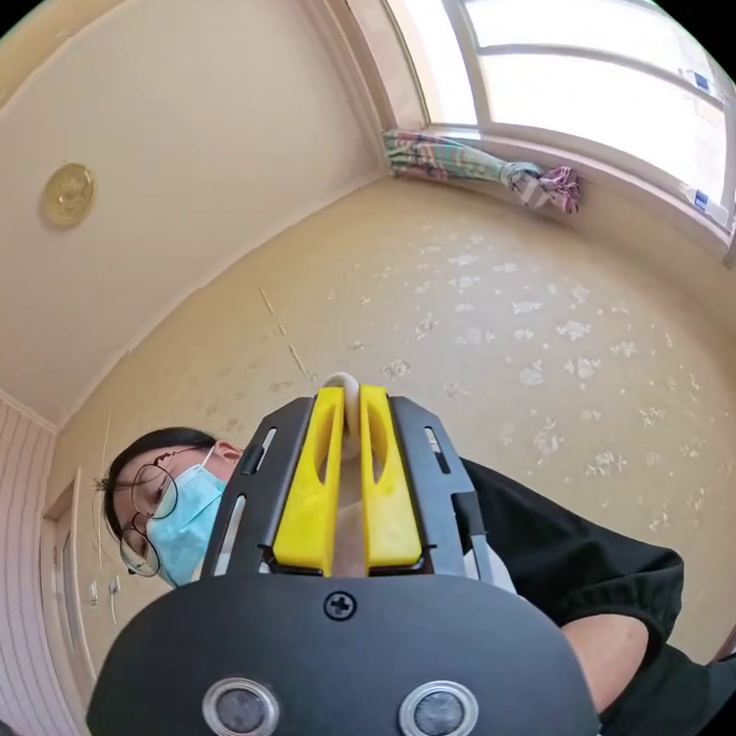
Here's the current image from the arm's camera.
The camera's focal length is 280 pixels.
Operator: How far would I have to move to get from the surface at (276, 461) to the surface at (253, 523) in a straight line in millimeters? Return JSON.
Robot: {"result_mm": 22}
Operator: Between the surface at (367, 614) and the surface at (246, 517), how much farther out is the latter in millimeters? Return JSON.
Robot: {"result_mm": 23}
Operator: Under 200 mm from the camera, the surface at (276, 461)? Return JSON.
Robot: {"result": true}
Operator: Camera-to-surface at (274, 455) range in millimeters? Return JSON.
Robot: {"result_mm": 83}
